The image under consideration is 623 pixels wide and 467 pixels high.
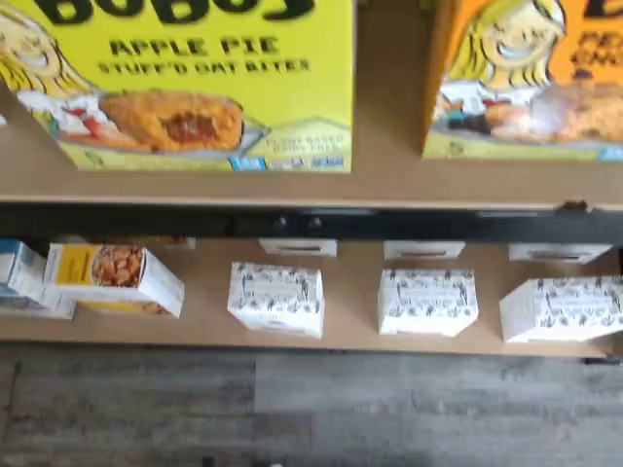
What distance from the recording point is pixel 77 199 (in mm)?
334

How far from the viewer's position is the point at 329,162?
12.44 inches

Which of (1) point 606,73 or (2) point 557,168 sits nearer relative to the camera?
(1) point 606,73

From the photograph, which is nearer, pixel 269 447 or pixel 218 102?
pixel 218 102

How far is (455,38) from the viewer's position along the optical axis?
0.23m

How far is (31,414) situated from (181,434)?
263 millimetres

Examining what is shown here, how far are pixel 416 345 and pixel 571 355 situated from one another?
0.788ft

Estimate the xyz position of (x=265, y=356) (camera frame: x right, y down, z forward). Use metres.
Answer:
(-0.094, 0.194, 1.012)

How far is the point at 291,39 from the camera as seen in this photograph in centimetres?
22.6

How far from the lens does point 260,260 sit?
39.59 inches

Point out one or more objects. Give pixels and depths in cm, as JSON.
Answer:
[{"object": "shelf board", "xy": [388, 176], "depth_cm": 32.5}]

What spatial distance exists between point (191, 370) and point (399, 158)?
0.78 metres

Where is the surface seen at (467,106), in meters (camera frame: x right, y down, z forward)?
(0.069, -0.064, 0.273)

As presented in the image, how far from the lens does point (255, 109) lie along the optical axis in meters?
0.27

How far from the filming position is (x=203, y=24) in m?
0.22

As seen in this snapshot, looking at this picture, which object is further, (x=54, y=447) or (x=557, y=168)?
(x=54, y=447)

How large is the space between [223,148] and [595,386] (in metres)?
0.88

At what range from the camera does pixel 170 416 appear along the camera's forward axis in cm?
99.1
